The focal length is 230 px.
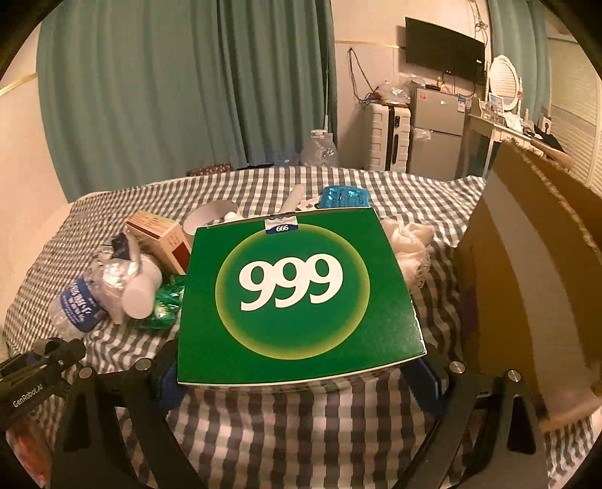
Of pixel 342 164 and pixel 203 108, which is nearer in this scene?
pixel 203 108

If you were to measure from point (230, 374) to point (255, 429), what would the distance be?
0.379 ft

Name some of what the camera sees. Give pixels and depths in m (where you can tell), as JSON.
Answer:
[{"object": "white bowl", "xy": [211, 216], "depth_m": 0.346}, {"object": "blue blister pack", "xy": [344, 196], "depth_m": 0.343}, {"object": "tall brown cardboard box", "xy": [527, 263]}, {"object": "blue label", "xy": [77, 305]}, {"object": "green foil wrapper", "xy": [165, 305], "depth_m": 0.211}, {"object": "white cylindrical container", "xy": [141, 292], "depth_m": 0.189}]

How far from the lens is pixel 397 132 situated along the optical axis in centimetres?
126.7

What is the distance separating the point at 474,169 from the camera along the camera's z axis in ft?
4.640

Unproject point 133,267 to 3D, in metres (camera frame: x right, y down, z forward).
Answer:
(-0.173, 0.016, 0.194)

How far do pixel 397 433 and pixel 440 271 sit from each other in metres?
0.166

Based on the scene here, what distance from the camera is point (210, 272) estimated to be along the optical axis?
9.6cm

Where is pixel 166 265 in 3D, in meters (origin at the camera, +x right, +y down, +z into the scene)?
(-0.164, 0.017, 0.248)

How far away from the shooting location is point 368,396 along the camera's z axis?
150mm

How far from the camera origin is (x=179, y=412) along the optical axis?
14.6 centimetres

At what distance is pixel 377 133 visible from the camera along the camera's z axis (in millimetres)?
1299

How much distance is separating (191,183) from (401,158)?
1397 millimetres

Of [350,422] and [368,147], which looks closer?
[350,422]

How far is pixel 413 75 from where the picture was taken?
4.050 ft

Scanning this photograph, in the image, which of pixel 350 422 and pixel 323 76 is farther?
pixel 323 76

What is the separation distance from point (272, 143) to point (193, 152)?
0.756 m

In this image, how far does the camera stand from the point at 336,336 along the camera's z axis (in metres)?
0.078
